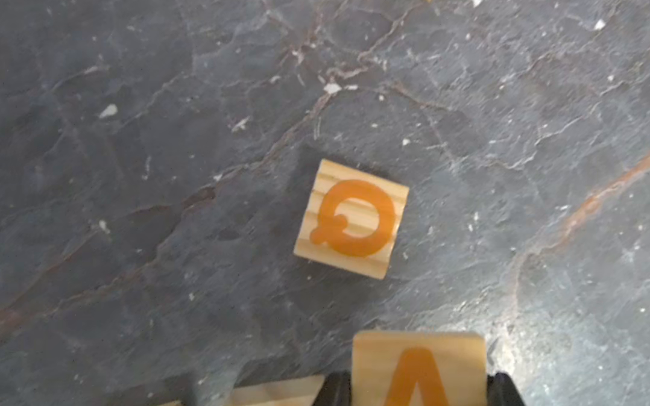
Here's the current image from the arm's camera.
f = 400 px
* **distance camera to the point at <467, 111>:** 14 cm
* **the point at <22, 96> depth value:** 15 cm
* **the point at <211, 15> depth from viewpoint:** 15 cm
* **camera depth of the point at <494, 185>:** 14 cm
